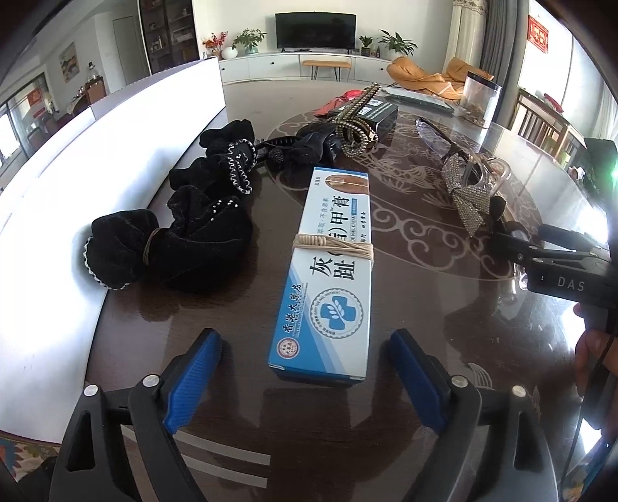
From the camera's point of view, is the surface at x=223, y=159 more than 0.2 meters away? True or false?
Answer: False.
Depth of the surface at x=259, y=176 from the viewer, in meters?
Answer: 0.197 meters.
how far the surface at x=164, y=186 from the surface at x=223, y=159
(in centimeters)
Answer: 9.2 centimeters.
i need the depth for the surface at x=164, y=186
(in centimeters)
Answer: 19.7 centimeters.
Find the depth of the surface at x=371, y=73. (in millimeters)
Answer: 1872 millimeters.
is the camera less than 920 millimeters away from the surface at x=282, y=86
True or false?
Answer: True.
